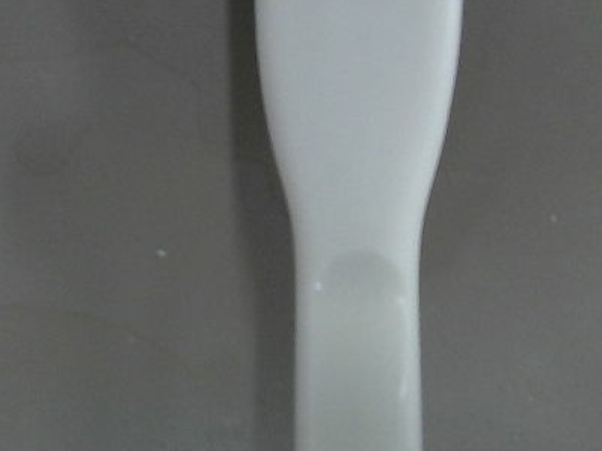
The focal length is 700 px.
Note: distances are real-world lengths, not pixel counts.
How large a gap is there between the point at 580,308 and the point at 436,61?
103 mm

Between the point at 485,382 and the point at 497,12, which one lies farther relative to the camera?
the point at 485,382

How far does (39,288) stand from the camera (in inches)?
7.79

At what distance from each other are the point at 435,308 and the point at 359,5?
0.099m

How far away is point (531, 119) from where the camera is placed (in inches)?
7.67

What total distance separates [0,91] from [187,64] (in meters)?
0.050

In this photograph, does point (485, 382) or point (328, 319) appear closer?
point (328, 319)

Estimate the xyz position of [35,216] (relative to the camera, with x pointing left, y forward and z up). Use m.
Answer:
(0.073, 0.192, 0.003)

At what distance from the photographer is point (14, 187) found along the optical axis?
0.621 ft

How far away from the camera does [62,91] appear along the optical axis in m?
0.183

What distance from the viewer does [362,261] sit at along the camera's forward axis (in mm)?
152

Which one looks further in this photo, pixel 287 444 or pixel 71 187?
pixel 287 444

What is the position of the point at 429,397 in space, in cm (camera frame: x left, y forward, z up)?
(-3.9, 21.7, -5.2)

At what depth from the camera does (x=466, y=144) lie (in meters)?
0.195

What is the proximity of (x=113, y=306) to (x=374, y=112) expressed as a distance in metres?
0.099

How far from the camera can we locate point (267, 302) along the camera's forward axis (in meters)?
0.204

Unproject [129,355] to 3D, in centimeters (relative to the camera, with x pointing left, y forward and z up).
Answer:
(5.0, 20.5, -3.8)

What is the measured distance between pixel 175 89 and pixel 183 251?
4.6cm

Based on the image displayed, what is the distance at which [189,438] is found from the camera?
8.43 inches

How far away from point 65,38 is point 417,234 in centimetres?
10.4

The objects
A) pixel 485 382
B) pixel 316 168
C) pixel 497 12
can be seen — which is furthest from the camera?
pixel 485 382

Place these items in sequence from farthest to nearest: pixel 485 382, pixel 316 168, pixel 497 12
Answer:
pixel 485 382 → pixel 497 12 → pixel 316 168

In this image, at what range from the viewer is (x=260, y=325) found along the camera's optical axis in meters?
0.206
